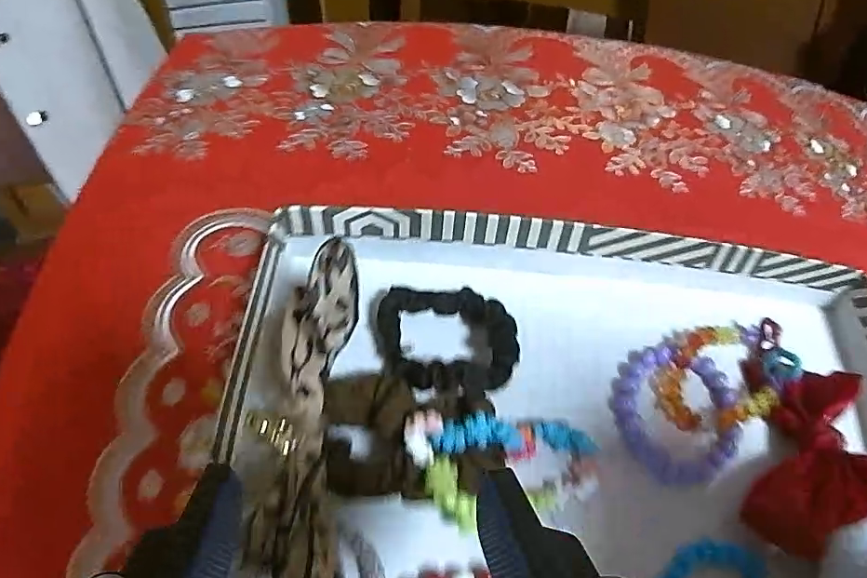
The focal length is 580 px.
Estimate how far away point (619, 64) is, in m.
0.396
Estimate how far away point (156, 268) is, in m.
0.296
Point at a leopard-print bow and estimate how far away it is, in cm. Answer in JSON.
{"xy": [288, 532], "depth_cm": 19.0}
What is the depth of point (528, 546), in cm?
8.9
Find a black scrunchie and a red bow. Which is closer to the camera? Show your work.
Black scrunchie: pixel (485, 314), depth ≈ 25.5 cm
Red bow: pixel (820, 490), depth ≈ 17.9 cm
Depths: 17.9 < 25.5
Answer: red bow
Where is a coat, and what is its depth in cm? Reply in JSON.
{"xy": [72, 49], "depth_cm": 56.5}
